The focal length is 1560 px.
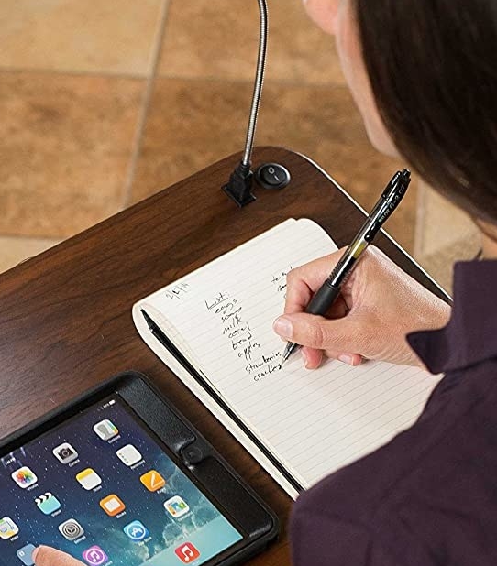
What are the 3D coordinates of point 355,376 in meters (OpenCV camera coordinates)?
(0.09, 0.08, 1.27)

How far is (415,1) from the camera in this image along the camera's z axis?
2.68ft

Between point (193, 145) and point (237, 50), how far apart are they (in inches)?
9.9

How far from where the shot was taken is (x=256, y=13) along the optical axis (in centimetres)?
284

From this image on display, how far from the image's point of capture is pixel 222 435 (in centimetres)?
122

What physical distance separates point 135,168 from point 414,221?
1.53 ft

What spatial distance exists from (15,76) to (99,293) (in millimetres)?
1481

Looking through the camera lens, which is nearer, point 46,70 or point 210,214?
point 210,214

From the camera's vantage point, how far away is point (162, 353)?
1.27 m

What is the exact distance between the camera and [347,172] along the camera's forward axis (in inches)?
102

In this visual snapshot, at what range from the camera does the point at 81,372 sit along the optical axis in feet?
4.13

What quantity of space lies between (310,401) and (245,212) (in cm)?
23

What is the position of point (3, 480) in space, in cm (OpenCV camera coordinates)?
(-18, 15, 114)

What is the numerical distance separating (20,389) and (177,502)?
175 millimetres

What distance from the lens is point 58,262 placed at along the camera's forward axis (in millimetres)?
1351

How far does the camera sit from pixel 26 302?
131cm

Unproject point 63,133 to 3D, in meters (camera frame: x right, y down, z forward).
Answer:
(-0.31, -0.26, 2.64)

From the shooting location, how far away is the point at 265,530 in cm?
115

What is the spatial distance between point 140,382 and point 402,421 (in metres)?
0.21

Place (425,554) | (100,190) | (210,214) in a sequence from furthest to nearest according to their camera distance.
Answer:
(100,190) > (210,214) > (425,554)

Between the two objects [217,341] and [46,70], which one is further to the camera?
[46,70]

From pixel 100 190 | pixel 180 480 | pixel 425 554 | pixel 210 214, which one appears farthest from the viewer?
pixel 100 190

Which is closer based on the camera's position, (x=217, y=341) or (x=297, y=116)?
(x=217, y=341)
